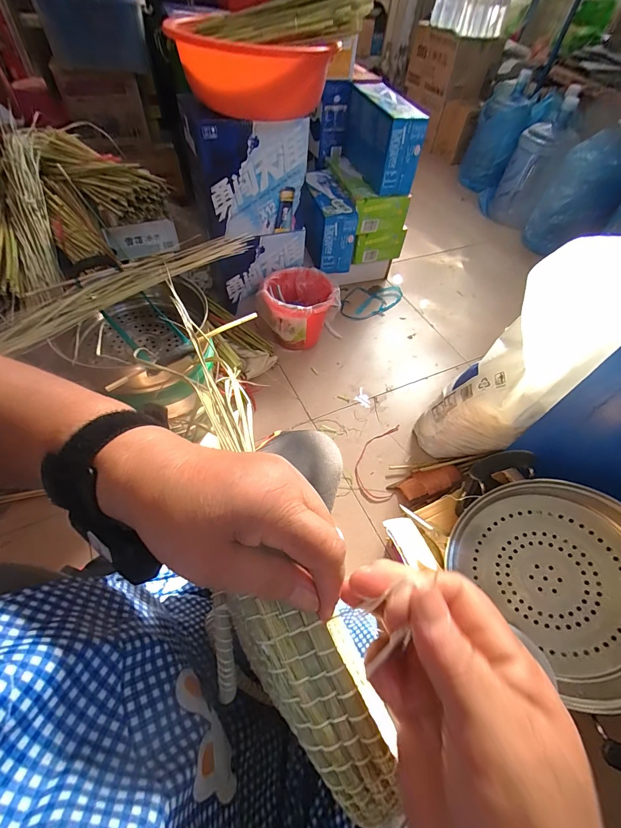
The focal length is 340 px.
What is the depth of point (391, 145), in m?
1.08
